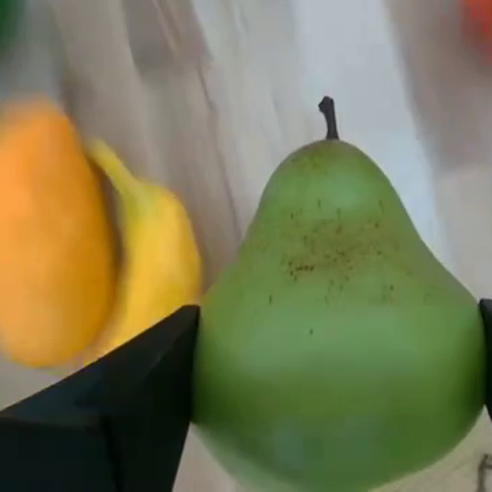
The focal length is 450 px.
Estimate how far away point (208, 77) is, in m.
0.232
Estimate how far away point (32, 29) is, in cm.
23.8
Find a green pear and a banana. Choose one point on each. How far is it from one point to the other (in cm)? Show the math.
Green pear: at (342, 360), depth ≈ 8.0 cm
Banana: at (160, 280), depth ≈ 19.9 cm
Offset across the image ≈ 6.6 cm
Depth offset = 19.9 − 8.0 = 11.9 cm
Distance = √(offset across the image² + depth offset²) = √(6.6² + 11.9²) = 13.6 cm
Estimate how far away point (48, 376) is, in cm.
23.3
